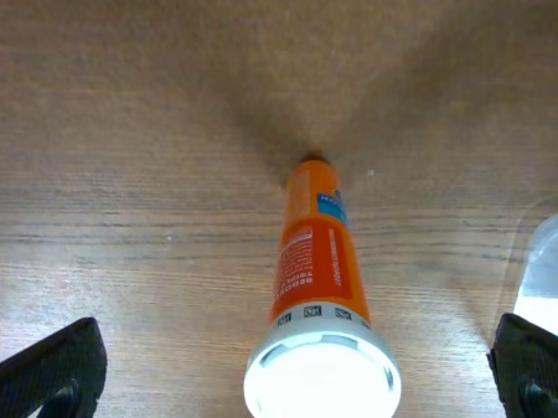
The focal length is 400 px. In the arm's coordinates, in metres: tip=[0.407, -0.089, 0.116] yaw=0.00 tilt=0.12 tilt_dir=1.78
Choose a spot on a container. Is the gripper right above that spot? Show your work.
Container: pixel (321, 367)
Spot straight below the gripper: (298, 338)
Error right in the image ≈ 0.005 m
Error up in the image ≈ 0.001 m
Image right, in the arm's axes = (cos(yaw), sin(yaw)) = (cos(0.00), sin(0.00)) = (1.000, 0.000)
Image up, in the arm's axes = (-sin(yaw), cos(yaw)) = (0.000, 1.000)
Move = error right · image right + error up · image up = 0.005 · (1.000, 0.000) + 0.001 · (0.000, 1.000) = (0.005, 0.001) m
New position = tip + move = (0.407, -0.089) + (0.005, 0.001) = (0.412, -0.088) m
Length of the move = √(0.005² + 0.001²) = 0.005 m
Lined up (within 0.02 m)? 0.005 < 0.02, so yes
